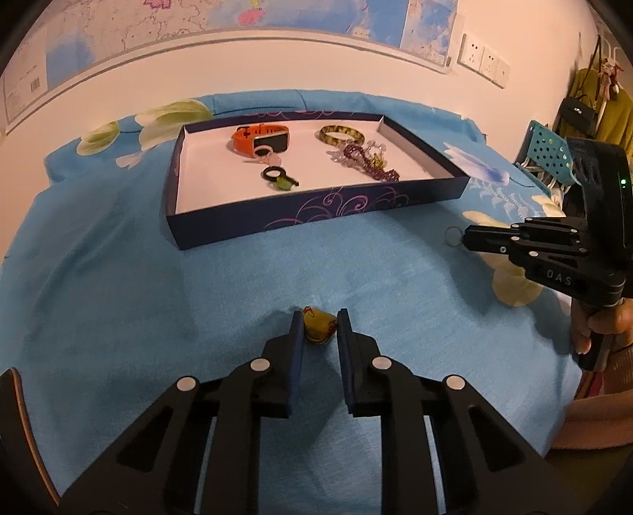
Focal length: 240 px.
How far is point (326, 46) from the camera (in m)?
0.290
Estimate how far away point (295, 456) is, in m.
0.084
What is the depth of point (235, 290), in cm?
14.0
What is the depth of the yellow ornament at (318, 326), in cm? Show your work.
True span ≈ 1.9 cm
Endpoints: (318, 344), (319, 309)
Span in the image = sqrt((319 - 318)^2 + (344 - 309)^2) = 35 px
Depth = focal length * true span / span in the image = 240 * 1.9 / 35 = 13.0 cm
